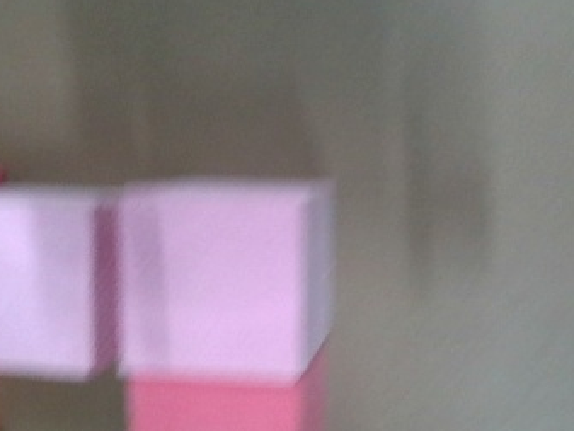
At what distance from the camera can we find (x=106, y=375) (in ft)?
0.954

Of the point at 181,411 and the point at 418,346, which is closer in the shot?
the point at 181,411

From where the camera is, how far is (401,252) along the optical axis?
26.3 centimetres

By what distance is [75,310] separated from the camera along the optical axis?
0.735 ft

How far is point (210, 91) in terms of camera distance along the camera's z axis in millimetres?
273

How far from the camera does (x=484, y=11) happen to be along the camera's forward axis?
0.251 meters

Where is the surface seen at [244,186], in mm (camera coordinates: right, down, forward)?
(-17, -11, 273)

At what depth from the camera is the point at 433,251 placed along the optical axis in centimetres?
26.0

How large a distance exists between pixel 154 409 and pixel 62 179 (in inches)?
4.45

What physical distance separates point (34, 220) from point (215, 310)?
0.067m

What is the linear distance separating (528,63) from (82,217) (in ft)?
0.561

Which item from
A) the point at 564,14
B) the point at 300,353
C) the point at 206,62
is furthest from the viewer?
the point at 206,62

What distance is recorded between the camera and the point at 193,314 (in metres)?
0.213

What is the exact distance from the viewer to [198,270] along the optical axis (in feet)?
0.693

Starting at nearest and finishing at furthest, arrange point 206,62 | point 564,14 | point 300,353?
1. point 300,353
2. point 564,14
3. point 206,62

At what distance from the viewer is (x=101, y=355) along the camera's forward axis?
0.227m

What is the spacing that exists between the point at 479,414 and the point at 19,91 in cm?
23.2

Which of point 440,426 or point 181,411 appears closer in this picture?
point 181,411

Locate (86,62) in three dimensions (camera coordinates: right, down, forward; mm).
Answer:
(-80, -62, 282)

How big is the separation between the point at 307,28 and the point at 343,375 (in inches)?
5.54

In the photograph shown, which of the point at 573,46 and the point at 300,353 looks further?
the point at 573,46

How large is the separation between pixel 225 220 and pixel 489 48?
0.125m

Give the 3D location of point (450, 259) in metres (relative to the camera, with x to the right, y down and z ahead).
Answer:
(0.066, 0.018, 0.259)
